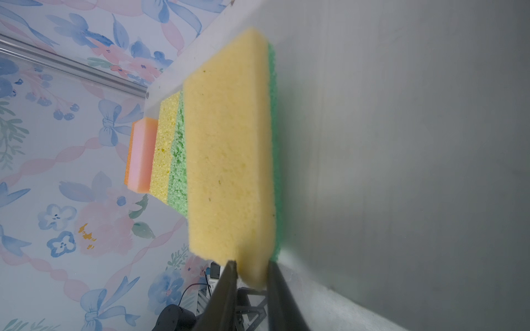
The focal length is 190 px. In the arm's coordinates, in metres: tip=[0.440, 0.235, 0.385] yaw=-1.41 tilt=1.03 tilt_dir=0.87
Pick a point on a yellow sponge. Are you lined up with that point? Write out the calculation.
Yellow sponge: at (227, 102)
Spot straight below the gripper: (249, 271)
Offset right in the image ~ -0.004 m
Offset up in the image ~ 0.087 m
Image right, in the arm's axes = (cos(yaw), sin(yaw)) = (cos(-1.41), sin(-1.41)) = (0.160, -0.987)
Image up, in the arm's axes = (-sin(yaw), cos(yaw)) = (0.987, 0.160)
Move = offset right * image right + offset up * image up = -0.004 * (0.160, -0.987) + 0.087 * (0.987, 0.160) = (0.085, 0.018) m
Target = tip + move = (0.440, 0.235) + (0.085, 0.018) = (0.525, 0.253) m
Length of the move = sqrt(0.085**2 + 0.018**2) = 0.087 m
Lined up (within 0.02 m)? 0.087 >= 0.02, so no
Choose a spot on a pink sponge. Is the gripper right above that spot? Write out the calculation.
Pink sponge: at (138, 168)
Spot straight below the gripper: (249, 271)
Offset right in the image ~ -0.218 m
Offset up in the image ~ 0.087 m
Image right, in the arm's axes = (cos(yaw), sin(yaw)) = (cos(-1.41), sin(-1.41)) = (0.160, -0.987)
Image up, in the arm's axes = (-sin(yaw), cos(yaw)) = (0.987, 0.160)
Move = offset right * image right + offset up * image up = -0.218 * (0.160, -0.987) + 0.087 * (0.987, 0.160) = (0.051, 0.229) m
Target = tip + move = (0.440, 0.235) + (0.051, 0.229) = (0.491, 0.464) m
Length of the move = sqrt(0.051**2 + 0.229**2) = 0.235 m
Lined up (within 0.02 m)? 0.235 >= 0.02, so no
